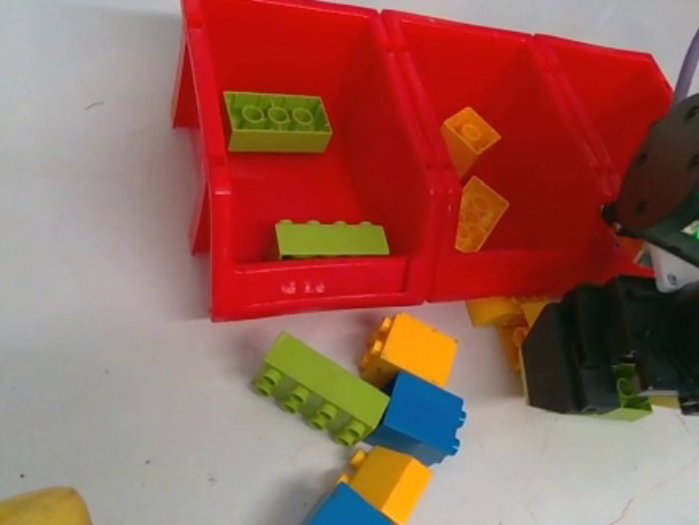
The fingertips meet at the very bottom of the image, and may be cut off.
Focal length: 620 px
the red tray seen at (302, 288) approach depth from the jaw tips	21 cm
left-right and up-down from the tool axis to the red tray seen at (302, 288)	5 cm to the left, 6 cm down
